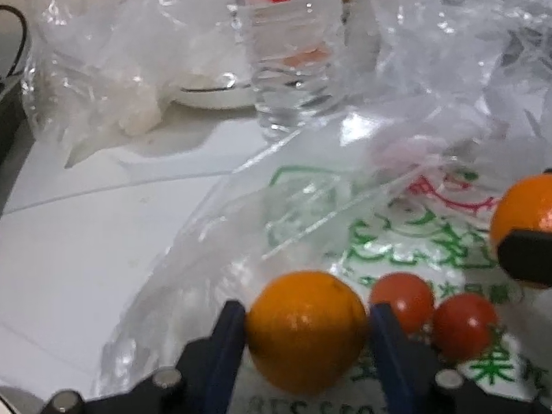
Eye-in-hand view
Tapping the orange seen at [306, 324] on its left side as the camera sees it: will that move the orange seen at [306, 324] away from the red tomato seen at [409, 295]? No
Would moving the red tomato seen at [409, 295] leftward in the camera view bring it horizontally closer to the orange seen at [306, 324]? Yes
